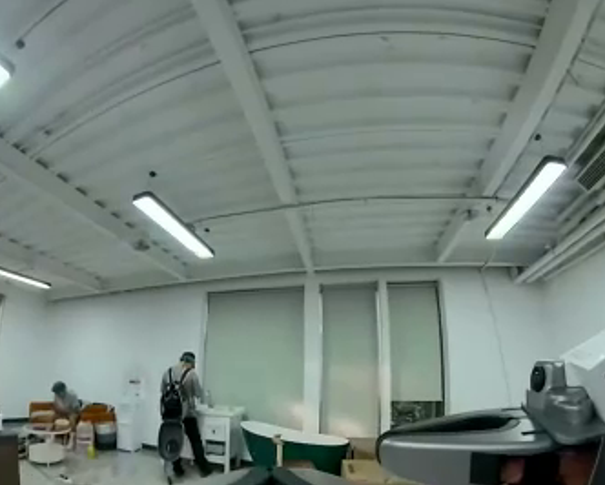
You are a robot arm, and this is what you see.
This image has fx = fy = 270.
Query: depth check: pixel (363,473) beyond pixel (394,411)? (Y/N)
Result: N
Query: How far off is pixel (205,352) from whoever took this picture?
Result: 3.78 metres
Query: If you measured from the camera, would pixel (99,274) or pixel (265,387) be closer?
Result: pixel (265,387)
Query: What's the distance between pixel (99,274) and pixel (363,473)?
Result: 5.16 metres
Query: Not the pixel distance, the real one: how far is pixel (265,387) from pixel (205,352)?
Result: 1.11 metres
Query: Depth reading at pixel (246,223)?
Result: 3.24 metres
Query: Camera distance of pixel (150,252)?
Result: 3.35 metres
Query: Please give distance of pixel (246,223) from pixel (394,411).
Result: 3.05 metres
